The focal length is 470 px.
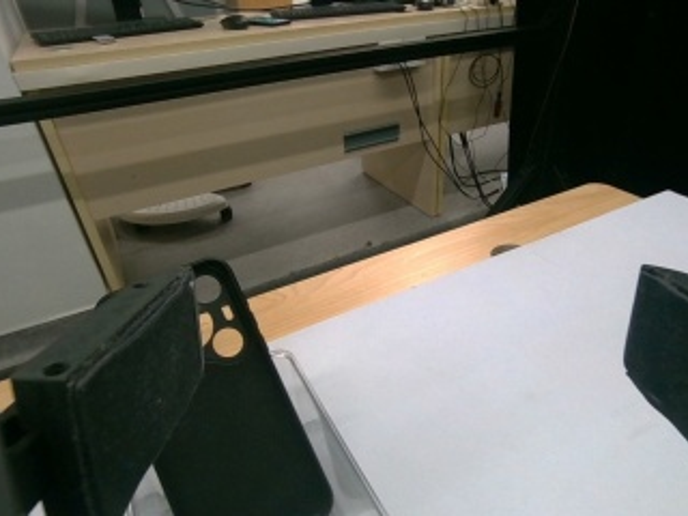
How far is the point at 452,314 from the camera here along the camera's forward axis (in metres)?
0.419

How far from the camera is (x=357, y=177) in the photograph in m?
2.255

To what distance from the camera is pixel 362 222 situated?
6.150ft

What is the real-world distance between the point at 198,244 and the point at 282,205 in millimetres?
415

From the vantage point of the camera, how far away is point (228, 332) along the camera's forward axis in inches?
11.12

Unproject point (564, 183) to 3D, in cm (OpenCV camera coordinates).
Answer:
(74.0, -24.9, 153.2)

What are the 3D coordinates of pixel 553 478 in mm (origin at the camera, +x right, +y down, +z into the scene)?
(130, 137, 283)

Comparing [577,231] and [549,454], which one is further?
[577,231]

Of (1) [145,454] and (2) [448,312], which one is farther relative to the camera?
(2) [448,312]

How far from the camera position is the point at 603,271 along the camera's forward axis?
1.496 feet

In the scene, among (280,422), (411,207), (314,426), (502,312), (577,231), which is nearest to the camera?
(280,422)

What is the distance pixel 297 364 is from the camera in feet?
1.242

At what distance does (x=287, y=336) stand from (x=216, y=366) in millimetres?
138

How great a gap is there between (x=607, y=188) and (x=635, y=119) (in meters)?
0.813

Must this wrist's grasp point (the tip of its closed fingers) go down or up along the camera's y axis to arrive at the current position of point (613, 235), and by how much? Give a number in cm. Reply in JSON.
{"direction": "up", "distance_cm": 3.3}

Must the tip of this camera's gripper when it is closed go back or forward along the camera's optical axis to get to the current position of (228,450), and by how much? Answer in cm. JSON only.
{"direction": "forward", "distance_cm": 15.1}

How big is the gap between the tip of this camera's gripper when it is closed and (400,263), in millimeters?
420

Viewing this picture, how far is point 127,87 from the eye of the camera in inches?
35.76

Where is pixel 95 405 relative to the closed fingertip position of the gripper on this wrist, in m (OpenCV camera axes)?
(-0.046, 0.011, -0.052)

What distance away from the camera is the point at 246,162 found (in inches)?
56.53

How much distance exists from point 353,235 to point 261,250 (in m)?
0.352

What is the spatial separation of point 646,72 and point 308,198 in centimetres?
132.0

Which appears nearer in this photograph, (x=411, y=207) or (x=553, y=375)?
(x=553, y=375)

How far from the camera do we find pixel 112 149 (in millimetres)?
1252

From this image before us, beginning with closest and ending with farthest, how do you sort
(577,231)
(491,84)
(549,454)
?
(549,454) → (577,231) → (491,84)

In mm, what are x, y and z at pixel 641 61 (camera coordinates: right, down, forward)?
(798, -528, 1209)

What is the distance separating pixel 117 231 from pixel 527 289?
1.870 metres
